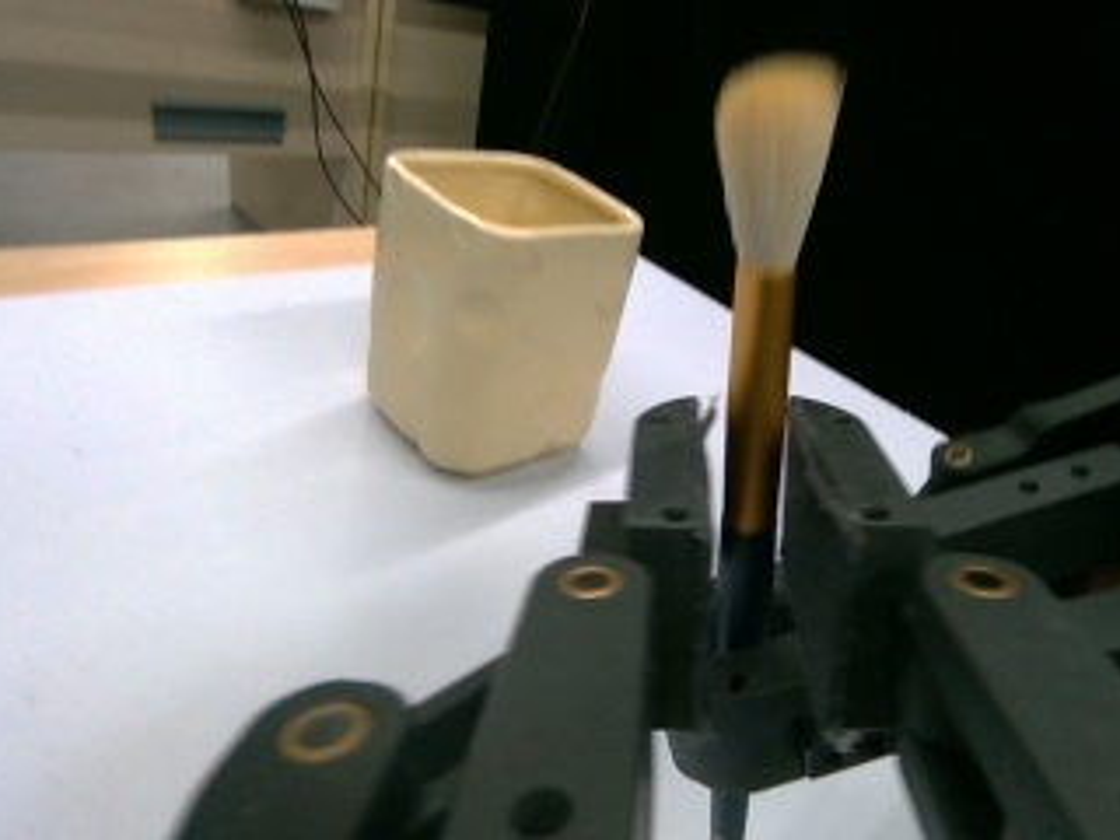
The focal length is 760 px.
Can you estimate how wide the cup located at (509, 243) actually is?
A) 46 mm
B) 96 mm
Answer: B
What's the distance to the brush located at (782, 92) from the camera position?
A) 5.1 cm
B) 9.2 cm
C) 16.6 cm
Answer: B
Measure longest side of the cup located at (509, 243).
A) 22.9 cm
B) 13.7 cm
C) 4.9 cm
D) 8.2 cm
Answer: B
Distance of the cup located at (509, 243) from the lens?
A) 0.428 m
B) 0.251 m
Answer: B
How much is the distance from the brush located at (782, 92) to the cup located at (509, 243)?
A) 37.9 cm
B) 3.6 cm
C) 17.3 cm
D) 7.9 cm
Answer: C
